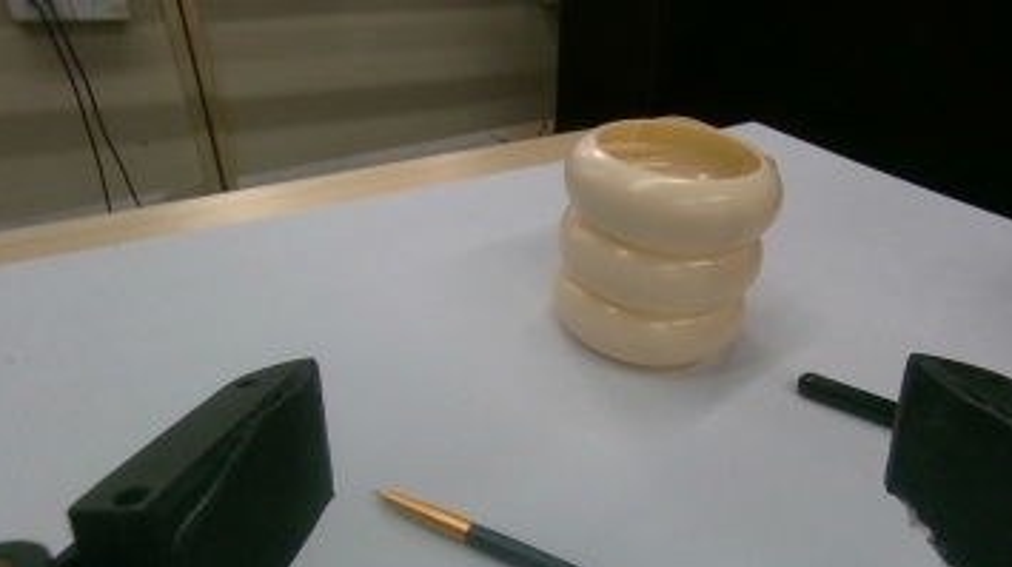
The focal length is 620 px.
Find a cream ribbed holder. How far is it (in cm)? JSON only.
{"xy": [674, 189], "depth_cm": 25.6}
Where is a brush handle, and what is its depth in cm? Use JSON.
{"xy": [508, 548], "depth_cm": 21.6}
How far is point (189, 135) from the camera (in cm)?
133.2
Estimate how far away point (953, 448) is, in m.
0.081
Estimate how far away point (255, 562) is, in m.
0.072
